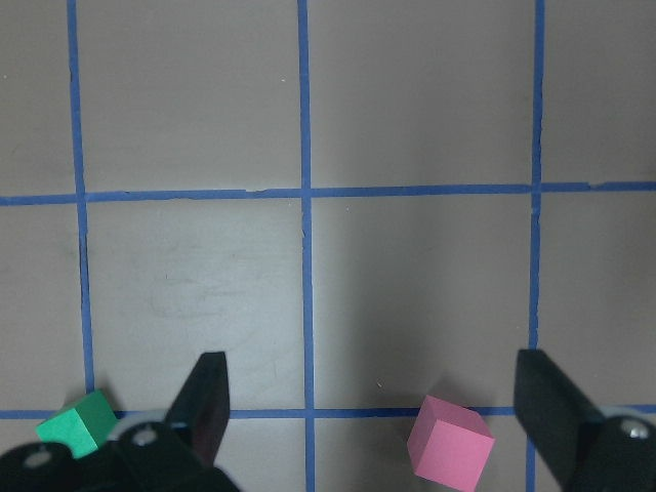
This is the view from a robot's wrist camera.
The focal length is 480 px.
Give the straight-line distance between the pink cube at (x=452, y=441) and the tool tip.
Around 350mm
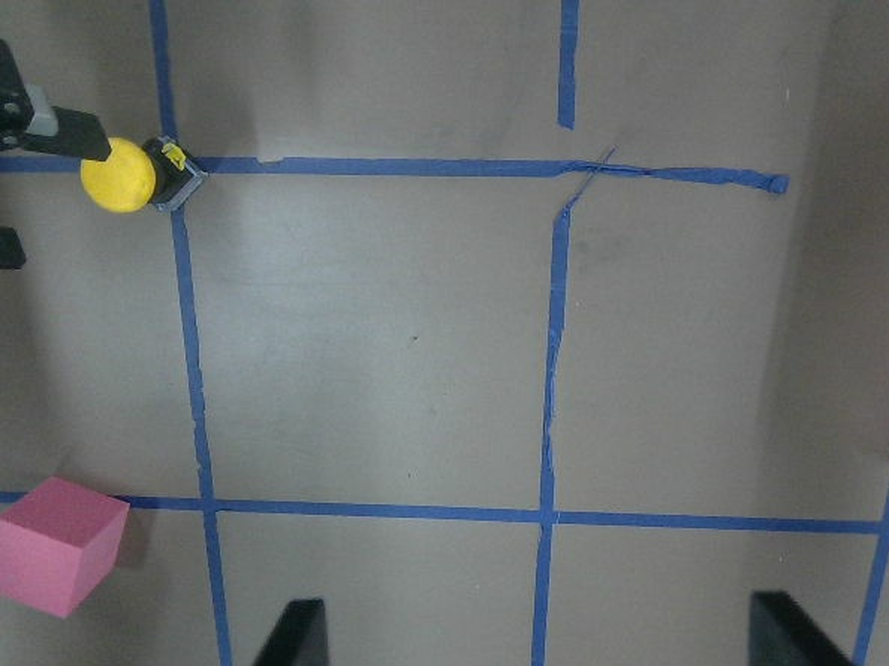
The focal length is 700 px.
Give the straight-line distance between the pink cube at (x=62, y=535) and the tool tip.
Around 420mm
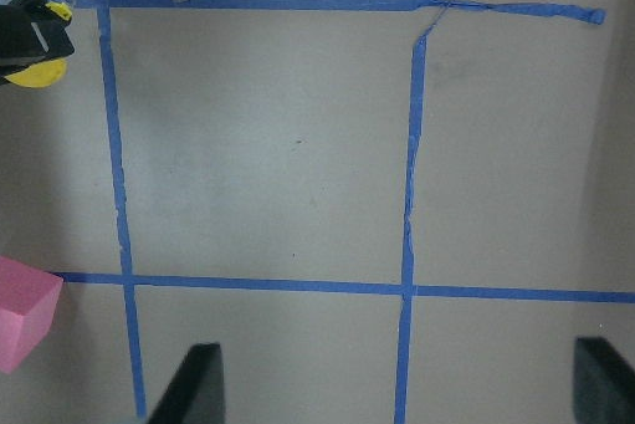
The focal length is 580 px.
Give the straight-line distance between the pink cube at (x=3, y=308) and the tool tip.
Around 417mm
